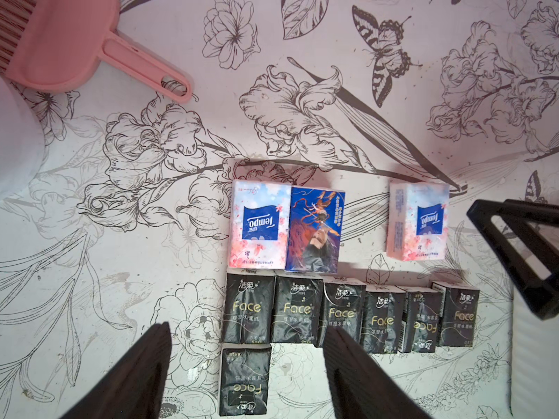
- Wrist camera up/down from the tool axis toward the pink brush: up
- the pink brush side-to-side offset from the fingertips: 168 millimetres left
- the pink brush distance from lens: 192 millimetres
